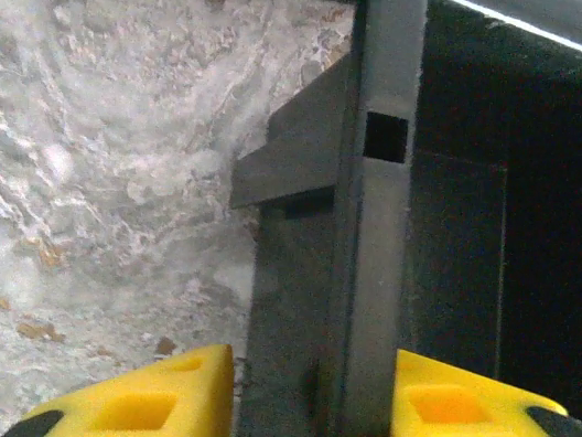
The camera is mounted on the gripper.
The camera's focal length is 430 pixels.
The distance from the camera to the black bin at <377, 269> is 5.6 centimeters.
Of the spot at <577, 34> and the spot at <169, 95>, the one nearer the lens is the spot at <577, 34>.
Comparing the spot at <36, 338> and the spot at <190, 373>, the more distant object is the spot at <36, 338>.
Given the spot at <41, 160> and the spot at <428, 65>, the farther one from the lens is the spot at <41, 160>.
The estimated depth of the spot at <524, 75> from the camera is 9.1 centimeters.
